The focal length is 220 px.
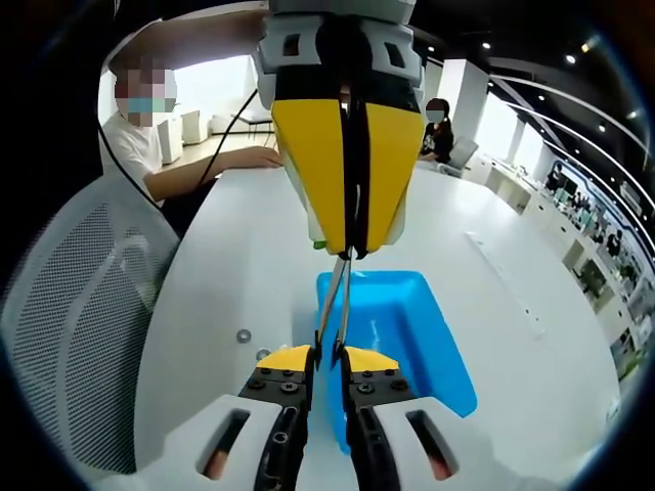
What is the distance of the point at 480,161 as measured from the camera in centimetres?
236.7

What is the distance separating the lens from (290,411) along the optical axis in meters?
0.055

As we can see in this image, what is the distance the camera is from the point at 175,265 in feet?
0.812

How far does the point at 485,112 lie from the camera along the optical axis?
2.742m

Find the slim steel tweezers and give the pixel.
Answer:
(331, 298)

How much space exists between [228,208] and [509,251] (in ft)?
2.183

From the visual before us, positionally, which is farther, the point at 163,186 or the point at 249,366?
the point at 163,186

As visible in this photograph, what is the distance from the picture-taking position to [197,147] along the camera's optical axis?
9.758ft

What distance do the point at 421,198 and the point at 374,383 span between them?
0.554 meters

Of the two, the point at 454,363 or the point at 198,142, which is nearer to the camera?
the point at 454,363

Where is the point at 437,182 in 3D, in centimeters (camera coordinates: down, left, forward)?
(-25.0, -39.5, 69.8)

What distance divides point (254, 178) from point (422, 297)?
445 millimetres

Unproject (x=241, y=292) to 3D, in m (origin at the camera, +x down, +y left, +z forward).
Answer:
(0.049, 0.105, 0.240)

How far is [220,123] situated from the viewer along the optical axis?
130.79 inches

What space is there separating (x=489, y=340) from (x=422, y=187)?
50.7 centimetres

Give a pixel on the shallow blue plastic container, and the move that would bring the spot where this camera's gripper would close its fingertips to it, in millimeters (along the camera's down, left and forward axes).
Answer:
[420,348], offset (45, -95, 80)

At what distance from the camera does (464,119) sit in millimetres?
2893

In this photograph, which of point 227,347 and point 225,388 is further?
point 227,347

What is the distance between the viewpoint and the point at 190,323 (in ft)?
0.633
